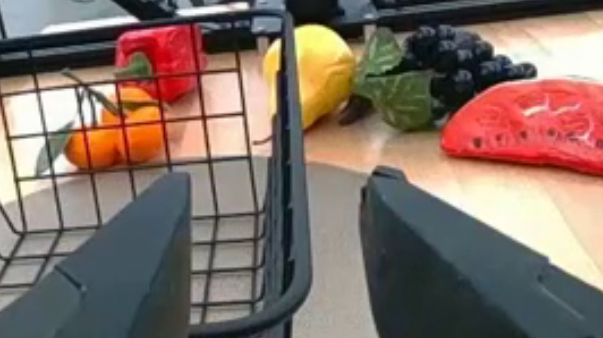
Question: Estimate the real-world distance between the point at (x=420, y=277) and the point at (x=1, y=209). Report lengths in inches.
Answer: ~17.7 inches.

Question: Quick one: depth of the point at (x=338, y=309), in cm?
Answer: ~38.6 centimetres.

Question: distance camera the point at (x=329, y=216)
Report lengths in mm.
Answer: ~463 millimetres.

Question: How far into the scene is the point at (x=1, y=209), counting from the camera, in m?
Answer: ~0.482 metres.

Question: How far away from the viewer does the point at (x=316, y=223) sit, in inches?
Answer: ~18.0 inches.

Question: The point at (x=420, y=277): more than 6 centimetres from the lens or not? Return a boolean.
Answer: True

